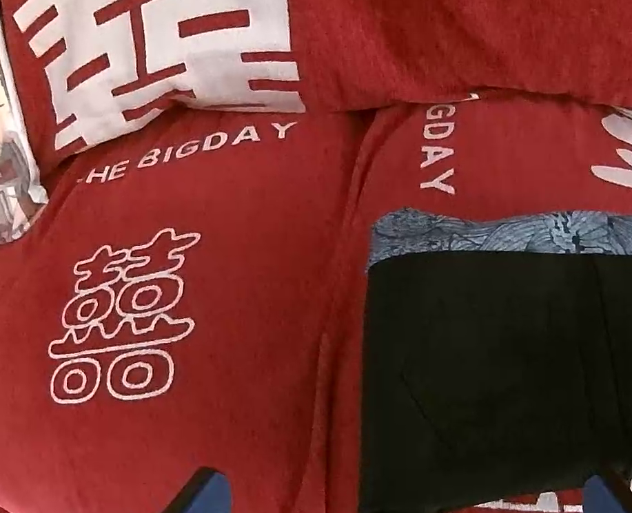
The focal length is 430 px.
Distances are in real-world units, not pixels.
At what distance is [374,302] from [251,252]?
16.9cm

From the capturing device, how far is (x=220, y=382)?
351 mm

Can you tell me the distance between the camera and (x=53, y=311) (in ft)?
1.39

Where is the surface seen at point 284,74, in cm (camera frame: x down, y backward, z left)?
(-19.1, -41.9, 4.0)

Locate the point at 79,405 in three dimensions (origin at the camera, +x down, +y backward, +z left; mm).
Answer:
(132, -369, 249)

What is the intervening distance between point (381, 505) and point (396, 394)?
0.07 metres

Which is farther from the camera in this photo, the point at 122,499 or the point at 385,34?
the point at 385,34

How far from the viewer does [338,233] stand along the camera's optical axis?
0.41 metres

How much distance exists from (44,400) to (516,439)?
1.504ft

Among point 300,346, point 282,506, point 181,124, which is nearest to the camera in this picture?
point 282,506

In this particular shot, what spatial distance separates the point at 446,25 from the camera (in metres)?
0.36

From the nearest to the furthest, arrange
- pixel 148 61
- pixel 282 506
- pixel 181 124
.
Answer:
pixel 282 506, pixel 148 61, pixel 181 124

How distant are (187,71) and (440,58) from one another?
0.873ft

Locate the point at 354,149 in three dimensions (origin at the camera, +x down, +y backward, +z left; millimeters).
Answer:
(-121, -467, -39)

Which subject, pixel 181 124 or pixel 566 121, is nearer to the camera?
pixel 566 121

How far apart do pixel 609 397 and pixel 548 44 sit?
0.34 m

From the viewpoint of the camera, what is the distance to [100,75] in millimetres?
440

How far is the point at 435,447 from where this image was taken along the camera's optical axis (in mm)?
223

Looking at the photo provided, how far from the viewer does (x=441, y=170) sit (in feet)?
1.33

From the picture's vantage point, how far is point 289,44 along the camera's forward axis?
0.39 meters

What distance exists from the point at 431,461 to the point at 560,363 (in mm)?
102

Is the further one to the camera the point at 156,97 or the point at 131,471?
the point at 156,97

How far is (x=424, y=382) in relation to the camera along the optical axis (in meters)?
0.24
